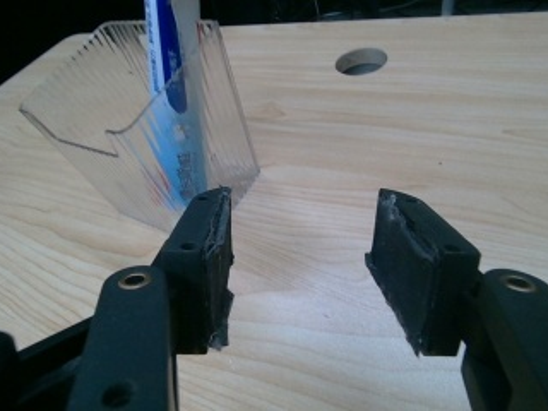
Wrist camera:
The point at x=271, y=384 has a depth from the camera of nineteen centimetres.
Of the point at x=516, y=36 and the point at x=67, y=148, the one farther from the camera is the point at x=516, y=36.
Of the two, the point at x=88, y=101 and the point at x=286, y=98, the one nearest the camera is the point at x=88, y=101.
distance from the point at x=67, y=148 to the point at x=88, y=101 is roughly five centimetres
